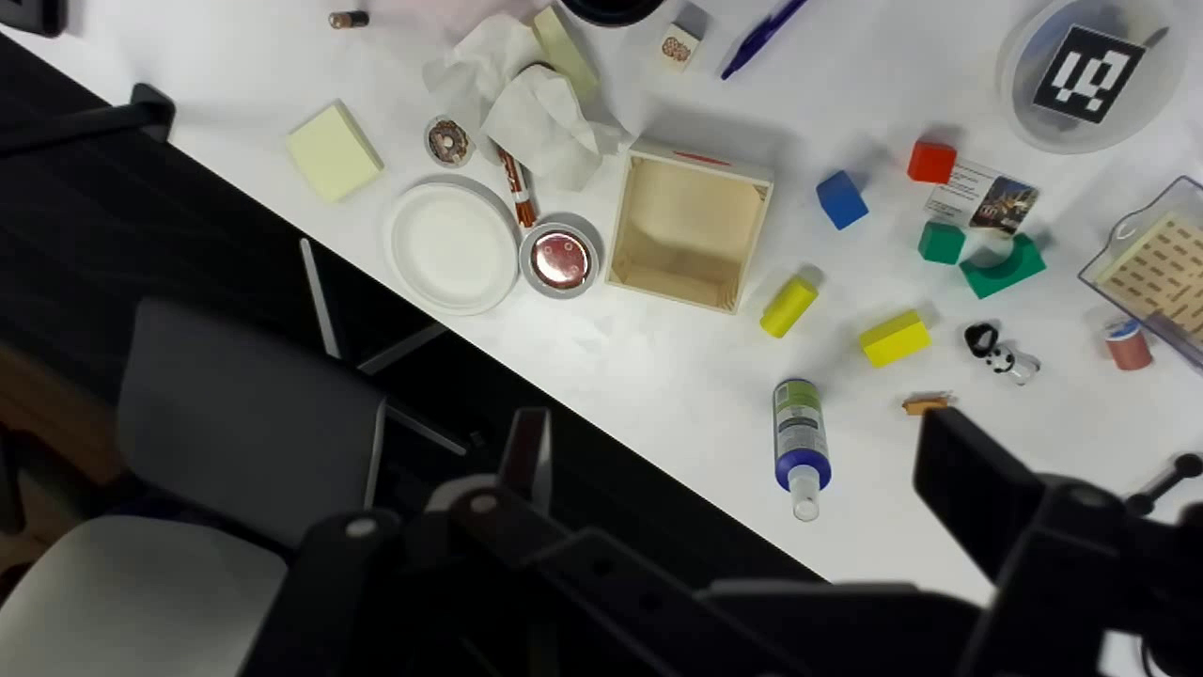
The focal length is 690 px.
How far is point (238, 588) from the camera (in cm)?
113.8
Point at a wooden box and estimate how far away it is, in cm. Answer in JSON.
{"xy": [621, 215], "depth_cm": 66.1}
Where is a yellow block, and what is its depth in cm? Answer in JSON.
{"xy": [894, 338], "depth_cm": 67.8}
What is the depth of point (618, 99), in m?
0.65
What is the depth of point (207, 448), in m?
1.27
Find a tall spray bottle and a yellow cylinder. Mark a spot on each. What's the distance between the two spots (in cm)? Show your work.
Tall spray bottle: pixel (800, 432), depth ≈ 65.2 cm
Yellow cylinder: pixel (788, 306), depth ≈ 68.7 cm
Gap in the image plane ≈ 12.1 cm
Depth gap = 68.7 - 65.2 = 3.5 cm
Straight-line distance = √(gap in the image plane² + depth gap²) = √(12.1² + 3.5²) = 12.6 cm
